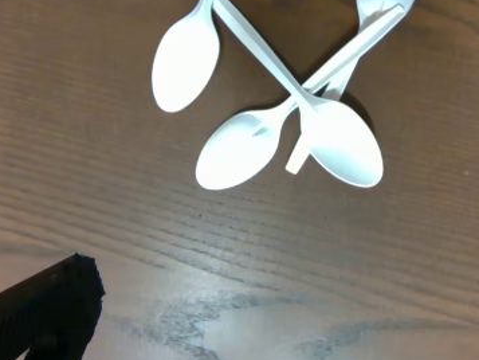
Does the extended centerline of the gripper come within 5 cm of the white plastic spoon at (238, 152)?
No.
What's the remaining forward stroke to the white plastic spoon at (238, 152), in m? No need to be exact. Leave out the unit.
0.17
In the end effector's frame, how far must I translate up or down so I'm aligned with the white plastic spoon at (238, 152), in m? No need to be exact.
down 0.06
